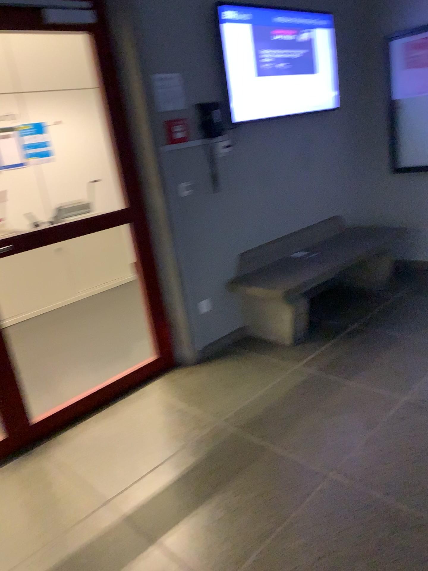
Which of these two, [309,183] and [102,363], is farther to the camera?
[309,183]

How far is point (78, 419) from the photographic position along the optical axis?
2688 millimetres

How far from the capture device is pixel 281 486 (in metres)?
1.98

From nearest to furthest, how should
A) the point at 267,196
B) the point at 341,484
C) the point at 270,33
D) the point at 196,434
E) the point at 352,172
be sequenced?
the point at 341,484
the point at 196,434
the point at 270,33
the point at 267,196
the point at 352,172

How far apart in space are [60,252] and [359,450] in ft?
12.2

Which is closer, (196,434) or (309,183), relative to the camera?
(196,434)

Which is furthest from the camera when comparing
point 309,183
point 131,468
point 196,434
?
point 309,183

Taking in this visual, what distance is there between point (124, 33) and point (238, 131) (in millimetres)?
1020

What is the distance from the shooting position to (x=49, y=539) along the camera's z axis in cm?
188

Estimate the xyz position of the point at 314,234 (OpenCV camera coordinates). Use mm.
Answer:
(844, -375, 3941)

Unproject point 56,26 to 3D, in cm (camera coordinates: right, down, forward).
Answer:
(-80, -128, 240)

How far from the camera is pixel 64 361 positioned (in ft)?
11.6

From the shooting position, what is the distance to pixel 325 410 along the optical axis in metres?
2.44

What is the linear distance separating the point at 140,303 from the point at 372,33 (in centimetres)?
305

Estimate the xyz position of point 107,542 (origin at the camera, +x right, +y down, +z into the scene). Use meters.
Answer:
(-0.41, 1.01, 1.82)

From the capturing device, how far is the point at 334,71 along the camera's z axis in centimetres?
379

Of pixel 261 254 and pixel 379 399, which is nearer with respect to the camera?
pixel 379 399

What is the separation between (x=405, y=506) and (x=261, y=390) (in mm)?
1073

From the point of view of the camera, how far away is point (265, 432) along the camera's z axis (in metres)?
2.34

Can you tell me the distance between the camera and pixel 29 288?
15.0 feet

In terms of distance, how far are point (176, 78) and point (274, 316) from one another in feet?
5.32

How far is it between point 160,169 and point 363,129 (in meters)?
2.20

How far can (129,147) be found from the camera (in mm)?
2818
